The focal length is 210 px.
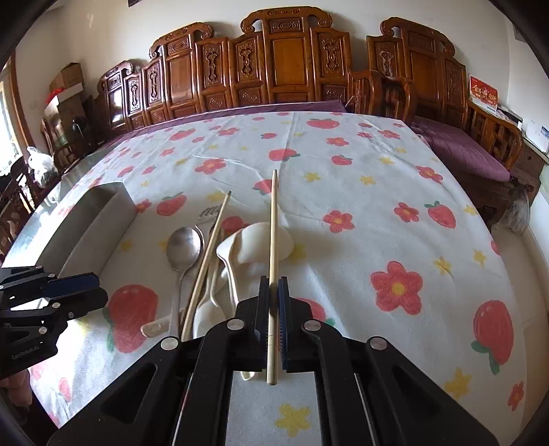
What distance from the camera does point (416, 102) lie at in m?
0.465

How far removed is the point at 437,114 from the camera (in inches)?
32.43

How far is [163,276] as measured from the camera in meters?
0.199

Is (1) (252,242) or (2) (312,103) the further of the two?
(2) (312,103)

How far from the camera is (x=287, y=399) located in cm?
11.5

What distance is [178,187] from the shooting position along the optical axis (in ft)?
1.025

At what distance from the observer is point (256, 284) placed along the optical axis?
18.5 cm

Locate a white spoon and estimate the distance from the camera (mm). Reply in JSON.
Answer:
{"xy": [264, 242], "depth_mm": 188}

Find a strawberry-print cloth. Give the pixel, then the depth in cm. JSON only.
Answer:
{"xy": [377, 206], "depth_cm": 23.7}

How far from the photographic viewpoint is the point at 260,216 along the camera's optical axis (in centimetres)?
24.5

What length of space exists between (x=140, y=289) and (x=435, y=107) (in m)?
1.493

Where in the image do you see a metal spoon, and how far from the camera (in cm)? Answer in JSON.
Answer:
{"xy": [184, 245], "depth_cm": 21.6}

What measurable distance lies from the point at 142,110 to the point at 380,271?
1741mm

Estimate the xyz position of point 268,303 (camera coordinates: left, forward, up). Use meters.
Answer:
(0.002, 0.097, -0.034)

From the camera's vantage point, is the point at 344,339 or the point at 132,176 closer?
the point at 344,339

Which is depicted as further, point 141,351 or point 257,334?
point 141,351

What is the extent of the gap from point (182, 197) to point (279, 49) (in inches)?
44.55

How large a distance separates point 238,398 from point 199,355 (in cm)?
9.8

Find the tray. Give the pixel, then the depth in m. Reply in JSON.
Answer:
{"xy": [93, 226], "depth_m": 0.192}

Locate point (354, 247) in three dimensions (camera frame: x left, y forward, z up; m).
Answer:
(-0.082, 0.200, -0.016)

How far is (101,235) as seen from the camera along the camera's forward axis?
0.208m
